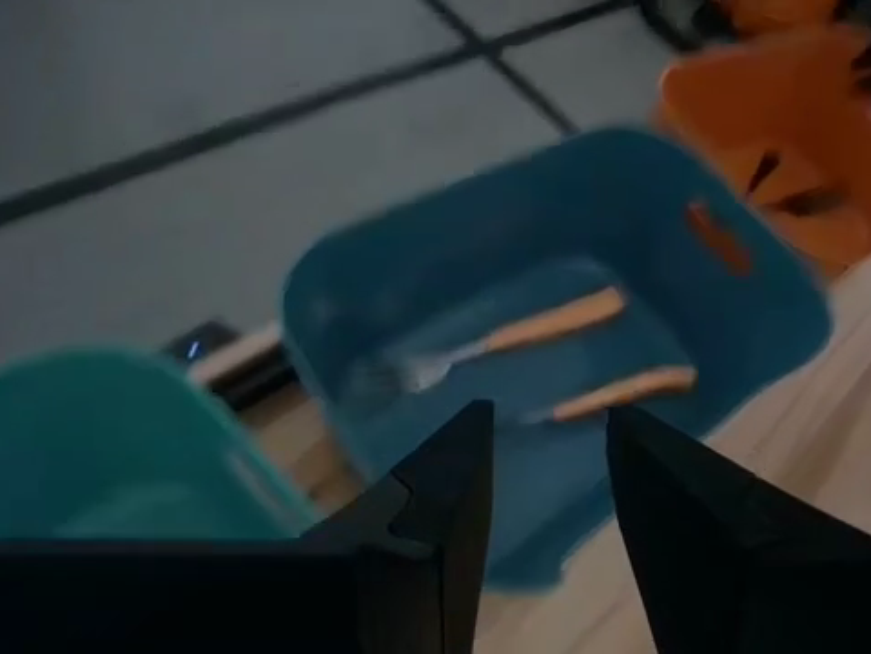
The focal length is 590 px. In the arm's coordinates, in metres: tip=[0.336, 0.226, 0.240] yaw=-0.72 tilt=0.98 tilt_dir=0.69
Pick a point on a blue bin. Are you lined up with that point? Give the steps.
Blue bin: pixel (561, 226)
Where the gripper would land, going straight down: (419, 631)
Gap right in the image ≈ 0.073 m
Gap up in the image ≈ 0.252 m
Image right, in the arm's axes = (cos(yaw), sin(yaw)) = (cos(-0.72), sin(-0.72)) = (0.752, -0.659)
Image up, in the arm's axes = (-sin(yaw), cos(yaw)) = (0.659, 0.752)
Move = gap right · image right + gap up · image up = 0.073 · (0.752, -0.659) + 0.252 · (0.659, 0.752) = (0.221, 0.141) m
Goal = tip + move = (0.336, 0.226) + (0.221, 0.141) = (0.557, 0.367) m
Length of the move = √(0.221² + 0.141²) = 0.262 m
Lined up (within 0.02 m)? 0.262 ≥ 0.02, so no
